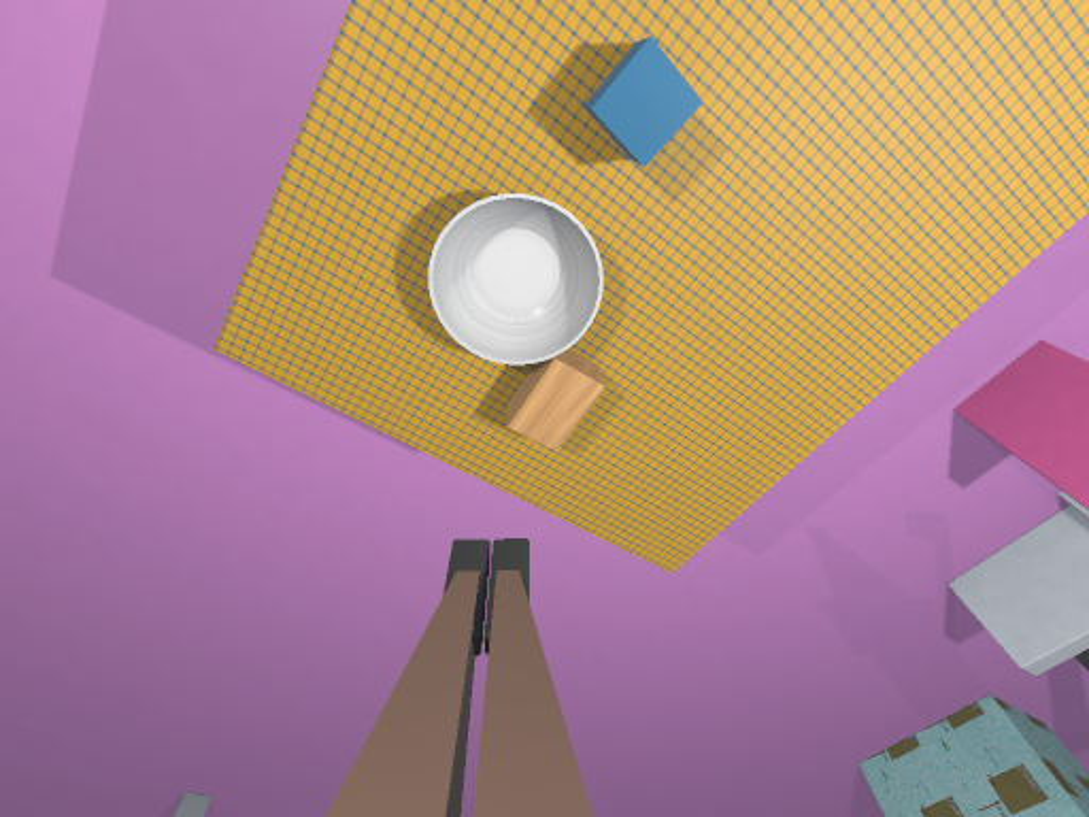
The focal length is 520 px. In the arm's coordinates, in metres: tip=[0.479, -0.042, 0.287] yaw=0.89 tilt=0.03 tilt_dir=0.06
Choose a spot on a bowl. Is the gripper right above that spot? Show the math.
Bowl: at (515, 279)
Where the gripper would land: (509, 260)
Offset right in the picture ≈ 0.005 m
Offset up in the picture ≈ -0.015 m
Picture right, in the arm's axes = (cos(yaw), sin(yaw)) = (cos(0.89), sin(0.89)) = (0.629, 0.777)
Picture up, in the arm's axes = (-sin(yaw), cos(yaw)) = (-0.777, 0.629)
Move = offset right * picture right + offset up * picture up = 0.005 * (0.629, 0.777) + (-0.015) * (-0.777, 0.629) = (0.015, -0.006) m
Target = tip + move = (0.479, -0.042) + (0.015, -0.006) = (0.494, -0.048) m
Length of the move = sqrt(0.015^2 + (-0.006)^2) = 0.016 m
Lined up (within 0.02 m)? 0.016 < 0.02, so yes
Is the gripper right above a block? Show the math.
Block: at (554, 398)
Where the gripper would land: (509, 260)
Offset right in the picture ≈ 0.036 m
Offset up in the picture ≈ -0.108 m
Picture right, in the arm's axes = (cos(yaw), sin(yaw)) = (cos(0.89), sin(0.89)) = (0.629, 0.777)
Picture up, in the arm's axes = (-sin(yaw), cos(yaw)) = (-0.777, 0.629)
Move = offset right * picture right + offset up * picture up = 0.036 * (0.629, 0.777) + (-0.108) * (-0.777, 0.629) = (0.107, -0.040) m
Target = tip + move = (0.479, -0.042) + (0.107, -0.040) = (0.586, -0.082) m
Length of the move = sqrt(0.107^2 + (-0.040)^2) = 0.114 m
Lined up (within 0.02 m)? 0.114 >= 0.02, so no
